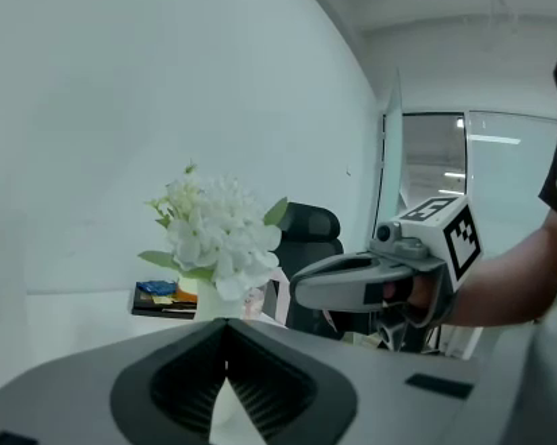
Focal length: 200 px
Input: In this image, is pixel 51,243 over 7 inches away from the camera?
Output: Yes
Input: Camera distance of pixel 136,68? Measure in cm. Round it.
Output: 35
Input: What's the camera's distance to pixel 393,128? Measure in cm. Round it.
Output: 184
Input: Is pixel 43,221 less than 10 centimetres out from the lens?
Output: No
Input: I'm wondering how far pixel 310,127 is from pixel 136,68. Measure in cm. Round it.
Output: 82
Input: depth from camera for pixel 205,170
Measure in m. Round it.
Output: 0.57
